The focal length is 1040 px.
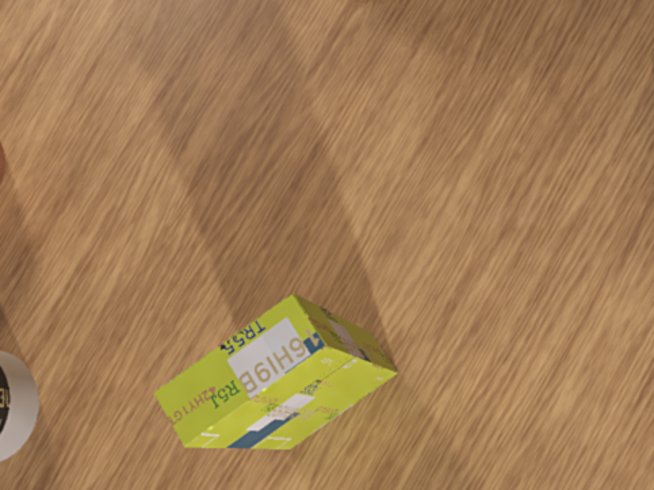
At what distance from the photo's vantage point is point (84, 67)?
85.5cm

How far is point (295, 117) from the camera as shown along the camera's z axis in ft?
2.616

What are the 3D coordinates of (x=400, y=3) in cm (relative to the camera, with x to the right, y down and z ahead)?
(5.6, -18.5, 79.3)

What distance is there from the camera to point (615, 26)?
74.6 centimetres

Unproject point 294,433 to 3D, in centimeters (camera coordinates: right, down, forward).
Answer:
(-2.2, 12.8, 70.9)

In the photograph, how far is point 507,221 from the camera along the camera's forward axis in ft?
2.424

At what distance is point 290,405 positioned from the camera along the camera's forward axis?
627 mm

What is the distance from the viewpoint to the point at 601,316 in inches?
27.90

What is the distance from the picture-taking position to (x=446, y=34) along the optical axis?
77.9 centimetres

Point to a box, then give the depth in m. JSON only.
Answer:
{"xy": [275, 379], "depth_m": 0.560}

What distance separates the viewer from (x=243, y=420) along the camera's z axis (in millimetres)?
590
